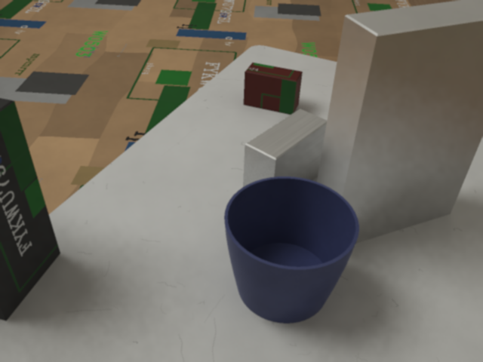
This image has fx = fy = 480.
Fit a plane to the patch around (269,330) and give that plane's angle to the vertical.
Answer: approx. 90 deg
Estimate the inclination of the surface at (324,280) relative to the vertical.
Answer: approx. 7 deg
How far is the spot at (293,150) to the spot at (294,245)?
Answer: approx. 65mm
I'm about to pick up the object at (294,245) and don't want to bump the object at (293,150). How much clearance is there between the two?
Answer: approx. 26mm
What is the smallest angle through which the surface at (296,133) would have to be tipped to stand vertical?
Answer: approx. 90 deg
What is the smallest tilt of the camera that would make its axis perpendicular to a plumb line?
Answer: approx. 39 deg
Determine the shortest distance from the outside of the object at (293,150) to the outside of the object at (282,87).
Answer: approx. 74mm
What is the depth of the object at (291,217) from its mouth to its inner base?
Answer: approx. 49mm
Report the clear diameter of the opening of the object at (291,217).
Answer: approx. 70mm
